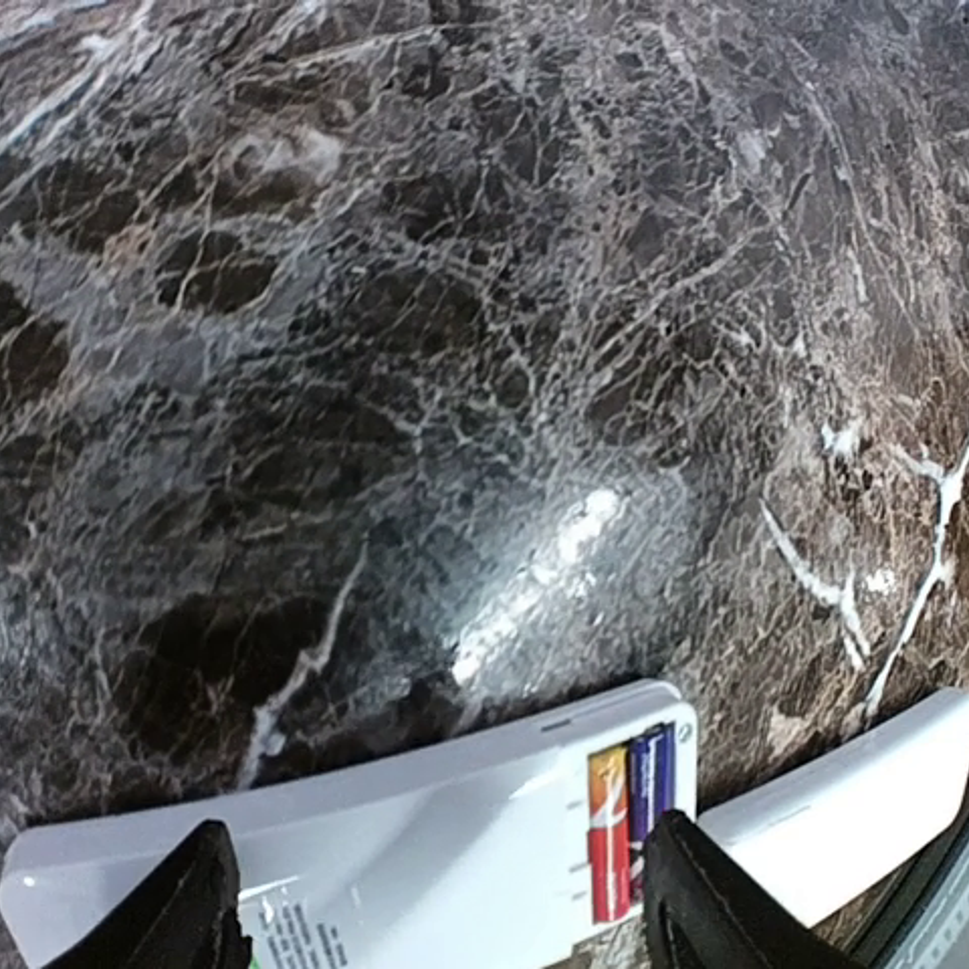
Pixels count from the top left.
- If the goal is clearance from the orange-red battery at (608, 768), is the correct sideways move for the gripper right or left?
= left
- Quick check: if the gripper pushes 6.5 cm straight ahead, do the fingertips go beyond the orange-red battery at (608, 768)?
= Yes.
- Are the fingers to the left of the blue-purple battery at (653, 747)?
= Yes.
